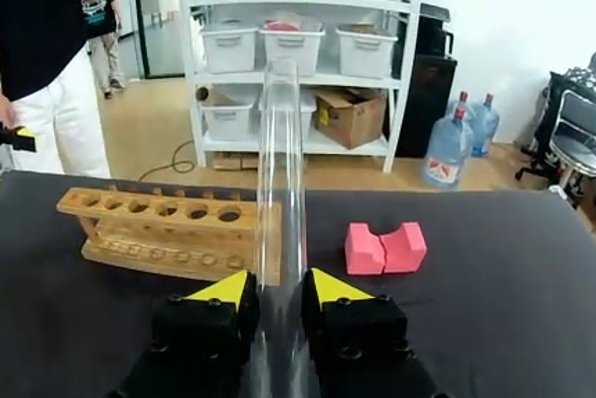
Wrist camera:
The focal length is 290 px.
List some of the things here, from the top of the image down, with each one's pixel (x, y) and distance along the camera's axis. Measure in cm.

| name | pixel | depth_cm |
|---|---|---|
| white storage bin | [230, 46] | 133.5 |
| white storage bin | [302, 46] | 128.5 |
| white storage bin | [362, 54] | 133.0 |
| white metal shelf | [327, 74] | 142.4 |
| white storage bin | [308, 101] | 159.3 |
| white storage bin | [228, 111] | 155.5 |
| cardboard box | [352, 118] | 151.4 |
| blue water jug | [485, 121] | 170.4 |
| blue water jug | [451, 142] | 144.0 |
| white metal shelf | [315, 143] | 166.9 |
| wooden test tube rack | [178, 235] | 31.1 |
| pink block | [405, 248] | 28.3 |
| pink block | [365, 253] | 27.6 |

